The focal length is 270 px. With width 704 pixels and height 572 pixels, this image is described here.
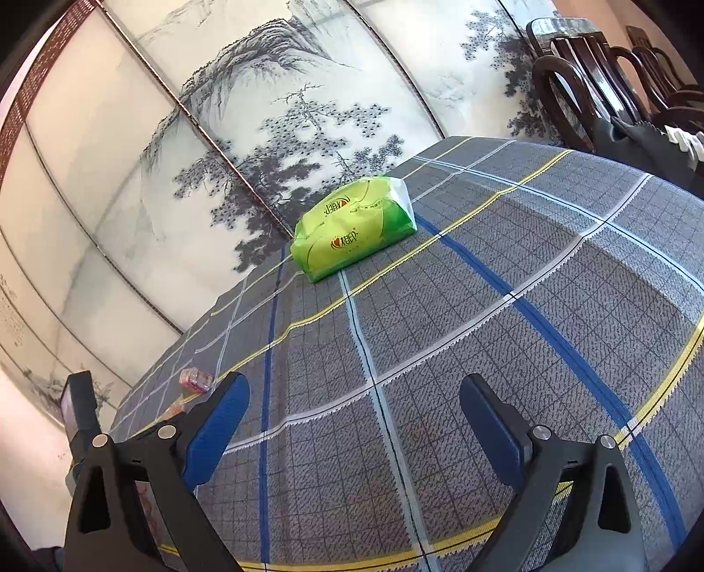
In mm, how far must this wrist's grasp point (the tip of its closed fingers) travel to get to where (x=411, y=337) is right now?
62

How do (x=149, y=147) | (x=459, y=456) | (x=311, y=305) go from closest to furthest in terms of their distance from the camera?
(x=459, y=456), (x=311, y=305), (x=149, y=147)

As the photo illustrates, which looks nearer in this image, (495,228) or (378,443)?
(378,443)

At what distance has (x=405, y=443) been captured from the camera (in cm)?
12.6

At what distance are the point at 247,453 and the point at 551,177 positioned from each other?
0.38 meters

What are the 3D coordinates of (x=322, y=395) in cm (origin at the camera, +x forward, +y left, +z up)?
(18.5, 2.2, -6.9)

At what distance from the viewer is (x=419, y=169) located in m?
0.40

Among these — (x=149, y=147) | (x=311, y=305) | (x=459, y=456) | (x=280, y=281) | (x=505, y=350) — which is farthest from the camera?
(x=149, y=147)

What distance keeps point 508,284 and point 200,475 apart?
0.19 m

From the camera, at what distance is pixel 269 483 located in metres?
0.15

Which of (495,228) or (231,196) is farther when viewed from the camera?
(231,196)

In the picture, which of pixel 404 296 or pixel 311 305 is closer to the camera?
pixel 404 296

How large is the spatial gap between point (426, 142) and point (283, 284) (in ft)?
1.81

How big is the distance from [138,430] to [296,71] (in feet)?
2.82

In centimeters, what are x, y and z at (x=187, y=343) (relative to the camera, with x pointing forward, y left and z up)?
(50.4, 36.0, -9.9)

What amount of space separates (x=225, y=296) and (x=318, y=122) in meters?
0.46

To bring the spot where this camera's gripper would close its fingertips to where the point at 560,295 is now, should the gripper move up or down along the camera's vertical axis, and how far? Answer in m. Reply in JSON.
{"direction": "up", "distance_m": 0.038}

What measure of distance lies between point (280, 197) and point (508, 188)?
521 millimetres

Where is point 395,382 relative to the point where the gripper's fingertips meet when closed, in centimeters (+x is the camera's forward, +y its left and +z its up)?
(3.0, -2.5, -1.5)

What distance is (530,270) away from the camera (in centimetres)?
15.1

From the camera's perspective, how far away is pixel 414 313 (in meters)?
0.19

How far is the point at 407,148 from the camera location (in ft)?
2.03

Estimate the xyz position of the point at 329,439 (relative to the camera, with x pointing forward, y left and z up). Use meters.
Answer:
(0.154, 0.015, -0.089)

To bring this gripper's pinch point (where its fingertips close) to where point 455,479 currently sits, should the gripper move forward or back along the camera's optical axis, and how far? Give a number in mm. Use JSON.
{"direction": "back", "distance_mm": 32}

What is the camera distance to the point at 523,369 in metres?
0.11

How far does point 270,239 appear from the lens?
2.141 ft

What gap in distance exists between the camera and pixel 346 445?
0.475 feet
